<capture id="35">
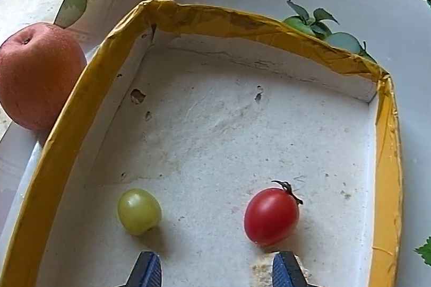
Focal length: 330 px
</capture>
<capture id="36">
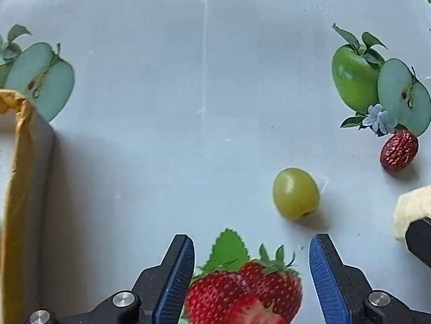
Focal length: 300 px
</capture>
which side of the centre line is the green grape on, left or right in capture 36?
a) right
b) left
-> a) right
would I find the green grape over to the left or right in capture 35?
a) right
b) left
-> b) left
